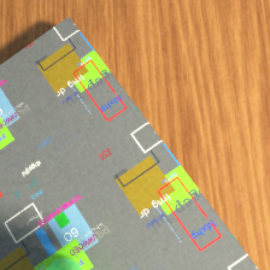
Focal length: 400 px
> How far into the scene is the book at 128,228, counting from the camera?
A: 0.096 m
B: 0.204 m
B
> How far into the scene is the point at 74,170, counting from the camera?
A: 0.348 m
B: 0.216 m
B
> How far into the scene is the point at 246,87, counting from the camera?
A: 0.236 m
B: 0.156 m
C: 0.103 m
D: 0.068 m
A
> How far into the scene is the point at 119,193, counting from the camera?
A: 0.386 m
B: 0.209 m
B
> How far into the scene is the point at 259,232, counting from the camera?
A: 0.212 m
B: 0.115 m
A
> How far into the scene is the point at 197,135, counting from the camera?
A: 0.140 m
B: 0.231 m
B
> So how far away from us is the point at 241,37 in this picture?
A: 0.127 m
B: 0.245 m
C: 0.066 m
B
